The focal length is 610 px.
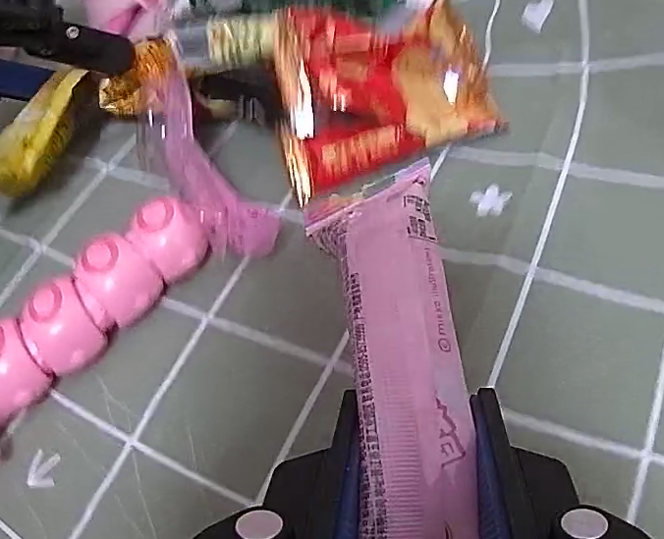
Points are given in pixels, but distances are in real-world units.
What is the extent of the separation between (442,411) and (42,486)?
0.457ft

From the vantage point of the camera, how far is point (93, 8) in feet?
1.008

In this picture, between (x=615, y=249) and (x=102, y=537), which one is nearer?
(x=102, y=537)

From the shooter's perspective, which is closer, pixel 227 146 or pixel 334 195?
pixel 334 195

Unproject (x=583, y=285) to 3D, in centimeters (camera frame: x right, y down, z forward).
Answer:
(7.7, 0.5, 17.7)

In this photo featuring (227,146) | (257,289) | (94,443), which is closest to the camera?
(94,443)

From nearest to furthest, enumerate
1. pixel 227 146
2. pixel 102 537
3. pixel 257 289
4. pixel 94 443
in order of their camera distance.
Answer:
pixel 102 537 → pixel 94 443 → pixel 257 289 → pixel 227 146

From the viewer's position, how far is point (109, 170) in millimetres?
263

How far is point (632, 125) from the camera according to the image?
202 mm

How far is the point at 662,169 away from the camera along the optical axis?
18.9 cm

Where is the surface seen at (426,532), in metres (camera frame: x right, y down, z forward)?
(0.014, 0.042, 0.089)

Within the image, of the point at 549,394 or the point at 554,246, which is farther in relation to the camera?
the point at 554,246

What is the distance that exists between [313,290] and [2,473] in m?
0.125

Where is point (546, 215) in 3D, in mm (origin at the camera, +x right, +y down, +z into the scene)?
(72, -18, 197)

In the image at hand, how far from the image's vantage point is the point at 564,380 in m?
0.160

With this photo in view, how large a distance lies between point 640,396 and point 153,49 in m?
0.233

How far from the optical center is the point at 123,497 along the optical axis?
165 mm

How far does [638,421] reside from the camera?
5.81 inches

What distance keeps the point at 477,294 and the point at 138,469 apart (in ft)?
0.383

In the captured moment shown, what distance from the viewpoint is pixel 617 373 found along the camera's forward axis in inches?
6.21

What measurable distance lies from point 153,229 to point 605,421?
15.5cm

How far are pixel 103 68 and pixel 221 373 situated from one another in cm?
14.3

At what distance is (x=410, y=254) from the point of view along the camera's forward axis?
0.429 ft
